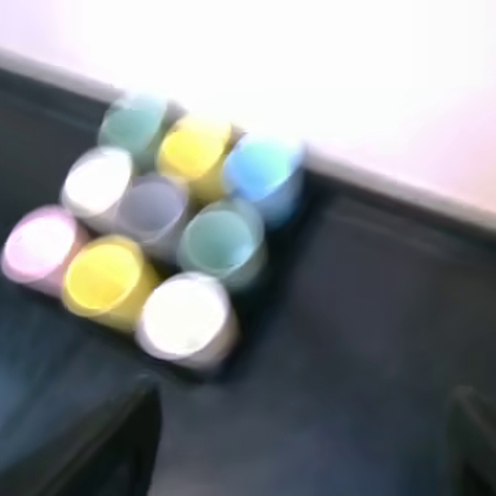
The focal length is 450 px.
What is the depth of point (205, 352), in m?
0.41
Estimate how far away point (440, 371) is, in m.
0.44
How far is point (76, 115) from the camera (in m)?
0.67
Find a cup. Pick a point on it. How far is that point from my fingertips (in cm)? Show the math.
Where the fingertips would meet: pixel (307, 391), depth ~ 9.9 cm
Cup: pixel (110, 280), depth ~ 44.7 cm
Ahead = object depth - fingertip depth = 44.7 - 9.9 = 34.8 cm
Right of the fingertips ~ -19.4 cm
Down from the fingertips ~ -0.3 cm
Straight-line distance = sqrt(ahead**2 + right**2 + down**2) = sqrt(34.8**2 + (-19.4)**2 + (-0.3)**2) = 39.8 cm
